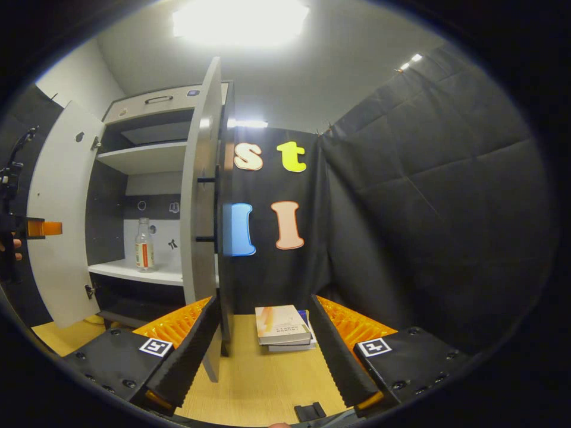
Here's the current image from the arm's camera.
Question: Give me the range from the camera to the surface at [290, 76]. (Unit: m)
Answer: 1.500

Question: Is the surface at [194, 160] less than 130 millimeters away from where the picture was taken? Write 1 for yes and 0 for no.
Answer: 0

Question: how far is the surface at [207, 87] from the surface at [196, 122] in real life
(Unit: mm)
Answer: 105

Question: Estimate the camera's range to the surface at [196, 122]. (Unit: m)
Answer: 0.246

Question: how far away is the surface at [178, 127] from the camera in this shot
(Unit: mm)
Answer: 614

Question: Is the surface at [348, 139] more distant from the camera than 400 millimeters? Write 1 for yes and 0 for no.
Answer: 1

